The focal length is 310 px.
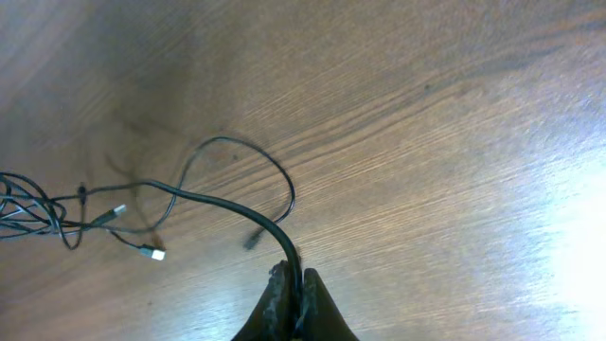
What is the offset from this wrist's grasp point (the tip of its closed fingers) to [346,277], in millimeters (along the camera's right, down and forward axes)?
(46, 73, 212)

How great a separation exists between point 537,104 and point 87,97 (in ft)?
1.576

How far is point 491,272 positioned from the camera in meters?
0.258

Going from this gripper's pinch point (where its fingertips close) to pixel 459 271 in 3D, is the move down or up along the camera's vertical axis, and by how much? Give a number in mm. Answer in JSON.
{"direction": "down", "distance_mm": 54}

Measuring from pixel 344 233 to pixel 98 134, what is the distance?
1.104 feet

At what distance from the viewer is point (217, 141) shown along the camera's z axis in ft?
1.088

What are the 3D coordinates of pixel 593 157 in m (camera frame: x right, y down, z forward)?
(0.211, -0.008, 0.219)

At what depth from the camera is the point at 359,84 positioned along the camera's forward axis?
268 mm

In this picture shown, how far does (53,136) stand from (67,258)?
18.8cm

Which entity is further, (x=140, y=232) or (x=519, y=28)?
(x=140, y=232)

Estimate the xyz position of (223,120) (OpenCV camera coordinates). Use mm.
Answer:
(-80, -51, 324)

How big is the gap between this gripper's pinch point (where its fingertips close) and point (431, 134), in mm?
204

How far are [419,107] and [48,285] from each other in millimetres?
625

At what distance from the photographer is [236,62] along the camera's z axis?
0.306m

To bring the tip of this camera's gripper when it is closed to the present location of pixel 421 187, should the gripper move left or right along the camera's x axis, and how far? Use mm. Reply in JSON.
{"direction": "right", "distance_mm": 105}

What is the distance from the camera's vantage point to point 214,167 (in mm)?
339

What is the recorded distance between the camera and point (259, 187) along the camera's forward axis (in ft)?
1.059

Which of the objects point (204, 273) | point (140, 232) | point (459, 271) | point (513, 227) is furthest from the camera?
point (140, 232)

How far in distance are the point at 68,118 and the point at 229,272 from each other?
302 millimetres

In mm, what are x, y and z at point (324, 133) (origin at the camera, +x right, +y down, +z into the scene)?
(22, -34, 287)

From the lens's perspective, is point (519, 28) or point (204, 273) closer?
point (519, 28)

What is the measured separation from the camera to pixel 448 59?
0.240 meters

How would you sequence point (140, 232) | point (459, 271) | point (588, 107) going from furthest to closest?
1. point (140, 232)
2. point (459, 271)
3. point (588, 107)

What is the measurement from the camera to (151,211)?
38.8cm

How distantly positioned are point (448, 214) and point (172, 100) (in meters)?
0.304

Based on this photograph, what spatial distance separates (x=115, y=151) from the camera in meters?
0.390

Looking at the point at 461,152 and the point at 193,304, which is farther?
the point at 193,304
